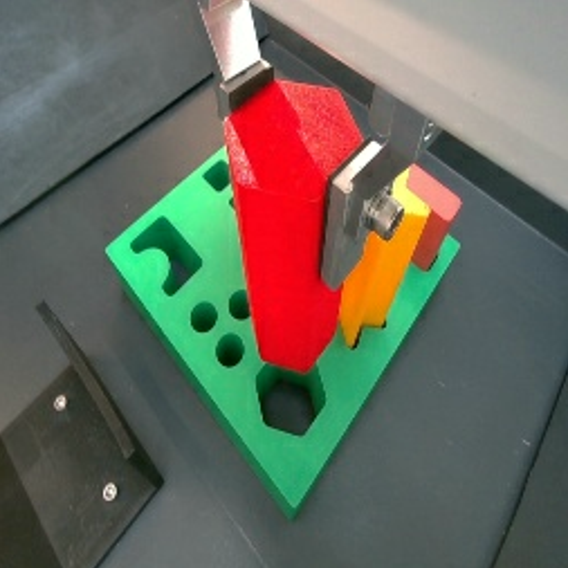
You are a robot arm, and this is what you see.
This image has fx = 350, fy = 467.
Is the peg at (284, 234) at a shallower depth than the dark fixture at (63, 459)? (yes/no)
yes

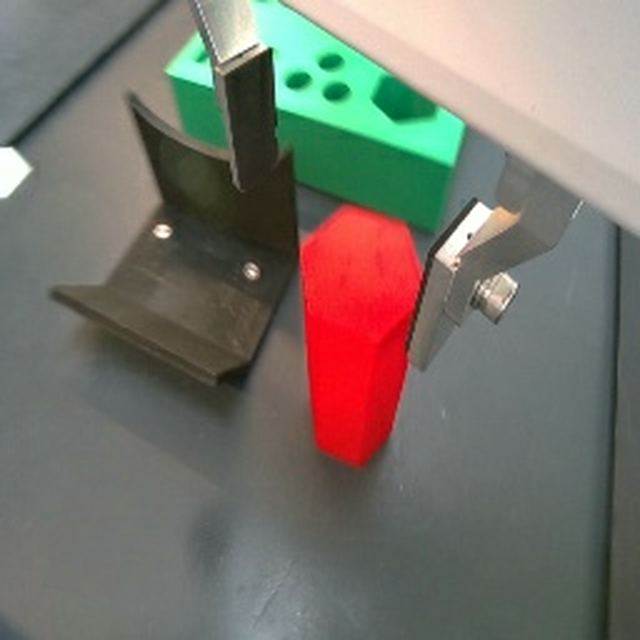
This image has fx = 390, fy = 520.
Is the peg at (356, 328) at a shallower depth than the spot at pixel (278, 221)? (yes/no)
yes

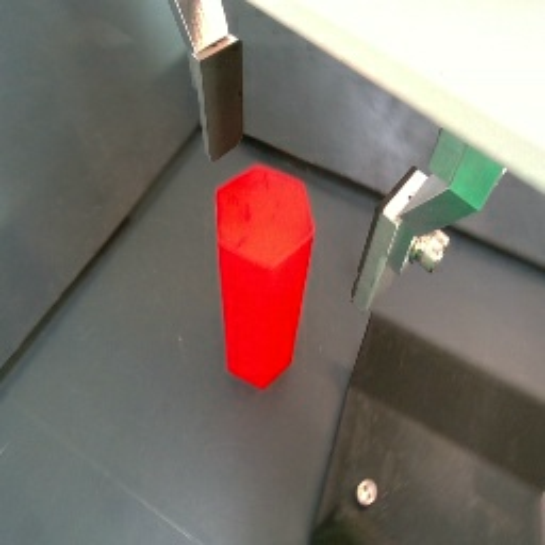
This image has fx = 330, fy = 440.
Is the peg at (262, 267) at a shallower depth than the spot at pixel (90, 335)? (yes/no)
yes

